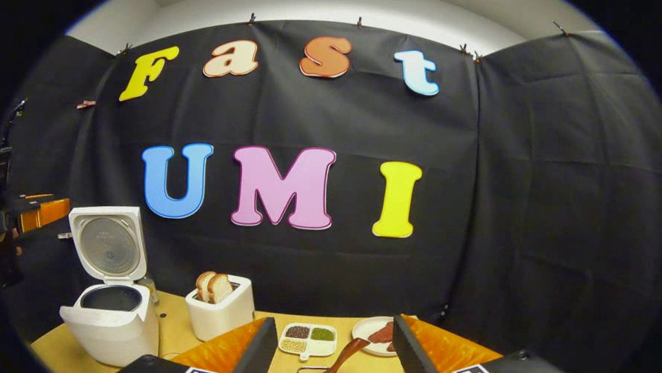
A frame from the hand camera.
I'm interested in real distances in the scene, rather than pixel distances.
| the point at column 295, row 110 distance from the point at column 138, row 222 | 652 mm |
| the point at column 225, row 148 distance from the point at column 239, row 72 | 373 mm |
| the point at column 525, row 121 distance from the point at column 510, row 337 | 906 mm |
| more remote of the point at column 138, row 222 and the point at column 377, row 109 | the point at column 377, row 109 |
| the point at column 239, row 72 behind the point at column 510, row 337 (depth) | 334 mm |
